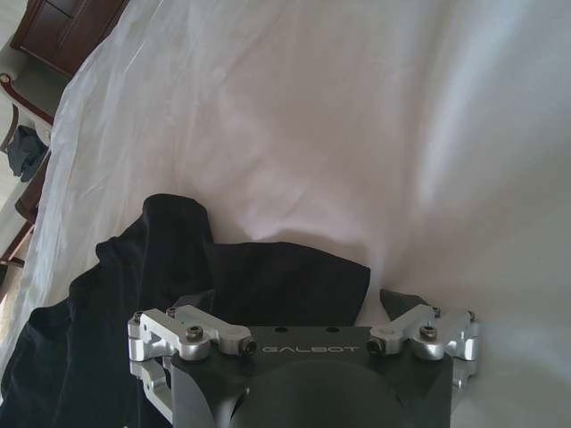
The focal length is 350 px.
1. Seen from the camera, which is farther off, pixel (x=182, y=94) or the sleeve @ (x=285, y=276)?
pixel (x=182, y=94)
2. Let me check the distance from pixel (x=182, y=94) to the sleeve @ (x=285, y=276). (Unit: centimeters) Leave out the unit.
32.6
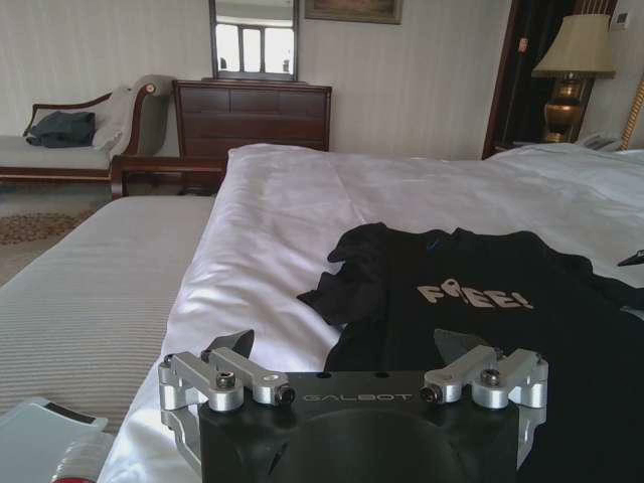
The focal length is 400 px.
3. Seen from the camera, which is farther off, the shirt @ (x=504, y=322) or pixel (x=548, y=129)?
pixel (x=548, y=129)
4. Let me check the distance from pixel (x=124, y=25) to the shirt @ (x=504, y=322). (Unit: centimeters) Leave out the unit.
364.2
